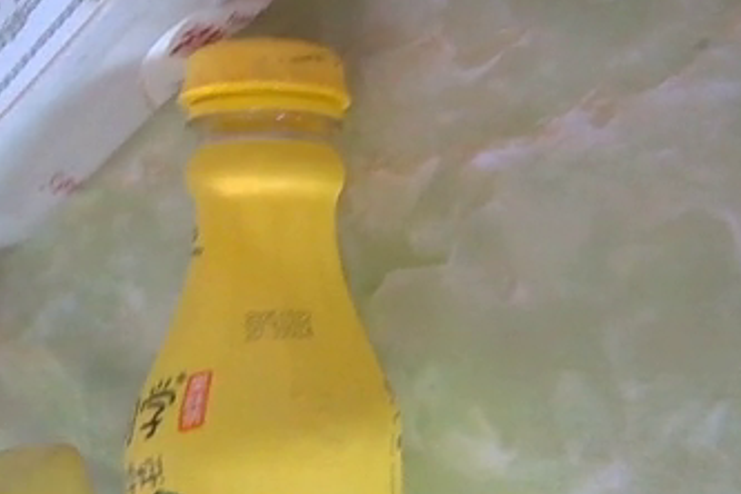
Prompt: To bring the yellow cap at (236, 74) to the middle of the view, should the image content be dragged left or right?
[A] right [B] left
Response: A

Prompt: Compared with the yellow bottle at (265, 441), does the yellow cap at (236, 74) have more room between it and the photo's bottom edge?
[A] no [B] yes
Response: B

